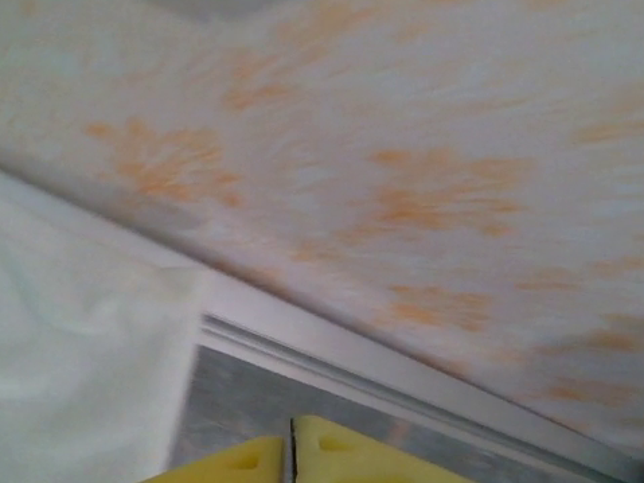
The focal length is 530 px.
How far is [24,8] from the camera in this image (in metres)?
0.13

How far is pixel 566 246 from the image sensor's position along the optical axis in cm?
19.0

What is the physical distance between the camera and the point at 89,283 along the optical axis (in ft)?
0.62

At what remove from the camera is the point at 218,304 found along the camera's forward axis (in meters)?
0.23

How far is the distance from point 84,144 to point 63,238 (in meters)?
0.04

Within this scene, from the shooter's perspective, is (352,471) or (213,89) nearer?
(352,471)

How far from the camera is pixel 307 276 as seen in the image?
0.800 feet

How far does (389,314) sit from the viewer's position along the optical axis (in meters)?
0.27

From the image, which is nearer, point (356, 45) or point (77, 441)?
point (356, 45)

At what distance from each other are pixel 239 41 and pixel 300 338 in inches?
6.25

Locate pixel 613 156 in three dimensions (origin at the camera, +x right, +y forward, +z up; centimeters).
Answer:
(7.8, 14.8, 2.3)

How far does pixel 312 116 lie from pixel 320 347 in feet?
0.46

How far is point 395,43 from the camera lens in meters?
0.12

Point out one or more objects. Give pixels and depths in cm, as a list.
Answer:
- metal frame rail (422, 377): 30.2 cm

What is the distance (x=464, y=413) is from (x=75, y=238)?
0.775 feet

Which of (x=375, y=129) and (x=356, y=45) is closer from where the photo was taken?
(x=356, y=45)

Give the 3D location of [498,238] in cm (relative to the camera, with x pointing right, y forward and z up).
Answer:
(6.2, 19.2, 0.1)

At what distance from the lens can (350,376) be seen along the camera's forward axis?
26.4 centimetres
